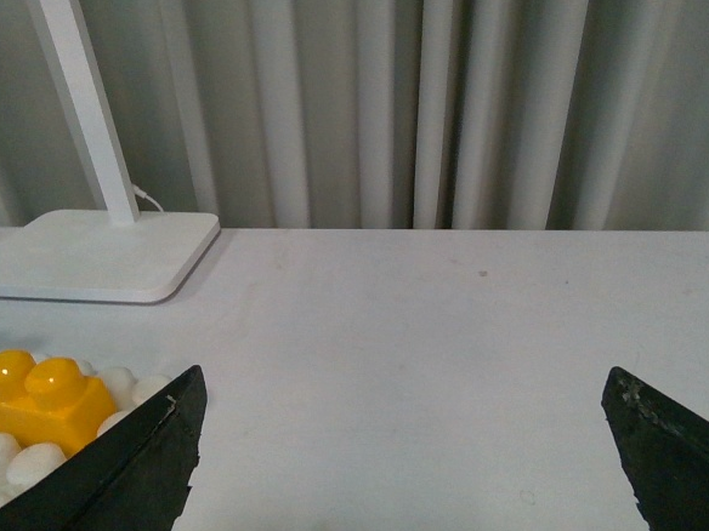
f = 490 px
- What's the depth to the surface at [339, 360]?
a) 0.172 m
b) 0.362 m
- b)
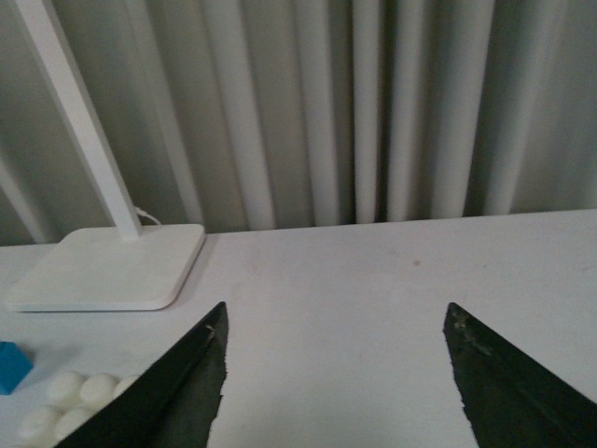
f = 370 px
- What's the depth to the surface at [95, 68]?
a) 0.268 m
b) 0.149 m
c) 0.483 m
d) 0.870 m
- c)
